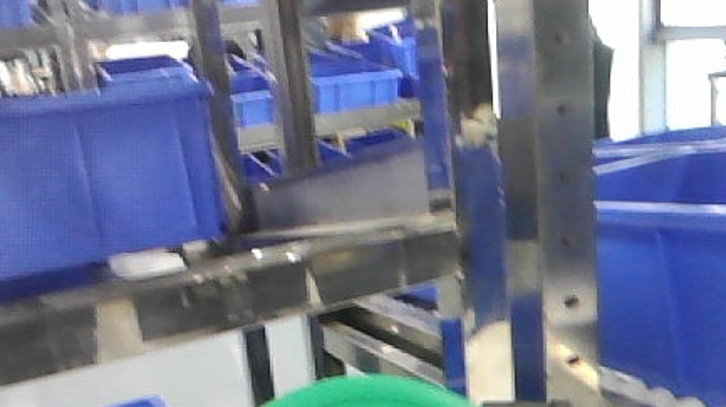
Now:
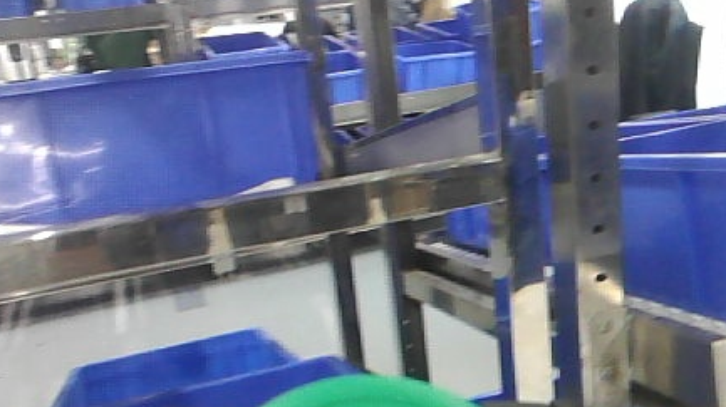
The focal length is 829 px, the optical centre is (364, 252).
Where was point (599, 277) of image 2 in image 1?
[572, 360]
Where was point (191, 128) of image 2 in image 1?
[64, 175]
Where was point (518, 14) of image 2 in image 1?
[472, 42]
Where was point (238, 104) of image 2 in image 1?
[123, 146]
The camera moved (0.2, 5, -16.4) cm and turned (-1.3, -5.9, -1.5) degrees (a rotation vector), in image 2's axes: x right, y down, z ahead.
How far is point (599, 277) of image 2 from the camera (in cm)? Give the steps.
Same point in image 1: (572, 360)
Lens distortion: small
With the camera's turn undone = (572, 360) rotated by (1.3, 5.9, 1.5) degrees = (662, 351)
Parallax in y = 351 - 277 = 74 px
Pixels from centre = 351 - 252 = 99 px
Depth = (focal length * move down - pixels from centre * move ahead) / parallax = (829 * 5 - 99 * (-16.4)) / 74 = (4145 - (-1623.6)) / 74 = 5768.6 / 74 = 78.0 cm
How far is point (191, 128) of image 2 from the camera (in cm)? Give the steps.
Same point in image 1: (64, 175)
Lens distortion: small
With the camera's turn undone = (64, 175) rotated by (1.3, 5.9, 1.5) degrees = (159, 152)
Parallax in x = 159 - 191 = -32 px
Pixels from centre = 159 - 364 = -205 px
Depth = (focal length * move right - pixels from centre * move ahead) / parallax = (829 * 0.2 - (-205) * (-16.4)) / (-32) = (165.8 - 3362) / (-32) = -3196.2 / (-32) = 99.9 cm
